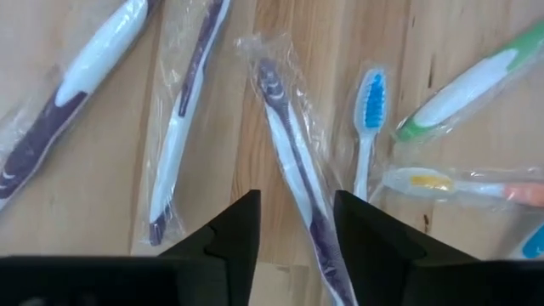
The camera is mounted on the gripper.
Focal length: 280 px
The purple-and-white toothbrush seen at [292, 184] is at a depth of 13.7cm.
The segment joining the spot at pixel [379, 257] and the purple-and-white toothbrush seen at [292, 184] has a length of 7.0cm.
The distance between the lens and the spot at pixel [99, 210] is 13.1cm.
